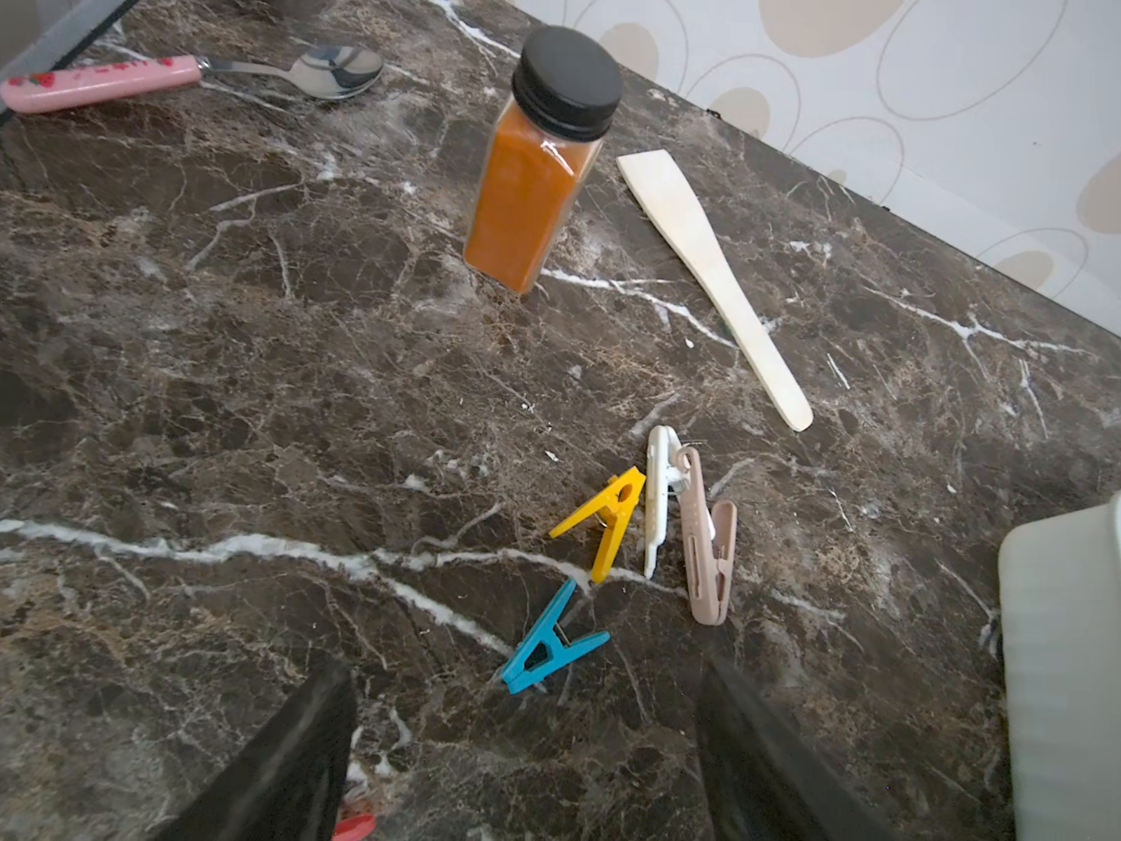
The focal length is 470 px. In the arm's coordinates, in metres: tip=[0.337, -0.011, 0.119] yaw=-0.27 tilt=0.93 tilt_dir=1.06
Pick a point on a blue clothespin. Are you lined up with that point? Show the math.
Blue clothespin: pixel (555, 645)
Where the gripper would land if it went straight down: (443, 665)
Gap right in the image ~ 0.046 m
Gap up in the image ~ 0.007 m
Image right, in the arm's axes = (cos(yaw), sin(yaw)) = (cos(-0.27), sin(-0.27)) = (0.964, -0.267)
Image up, in the arm's axes = (-sin(yaw), cos(yaw)) = (0.267, 0.964)
Move = gap right * image right + gap up * image up = 0.046 * (0.964, -0.267) + 0.007 * (0.267, 0.964) = (0.046, -0.006) m
New position = tip + move = (0.337, -0.011) + (0.046, -0.006) = (0.383, -0.017) m
Length of the move = sqrt(0.046**2 + (-0.006)**2) = 0.046 m
Lined up (within 0.02 m)? 0.046 >= 0.02, so no
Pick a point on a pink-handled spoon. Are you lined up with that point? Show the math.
Pink-handled spoon: pixel (104, 78)
Where the gripper would land if it went straight down: (443, 665)
Gap right in the image ~ -0.179 m
Gap up in the image ~ 0.240 m
Image right, in the arm's axes = (cos(yaw), sin(yaw)) = (cos(-0.27), sin(-0.27)) = (0.964, -0.267)
Image up, in the arm's axes = (-sin(yaw), cos(yaw)) = (0.267, 0.964)
Move = gap right * image right + gap up * image up = -0.179 * (0.964, -0.267) + 0.240 * (0.267, 0.964) = (-0.108, 0.279) m
New position = tip + move = (0.337, -0.011) + (-0.108, 0.279) = (0.229, 0.268) m
Length of the move = sqrt((-0.108)**2 + 0.279**2) = 0.299 m
Lined up (within 0.02 m)? 0.299 >= 0.02, so no
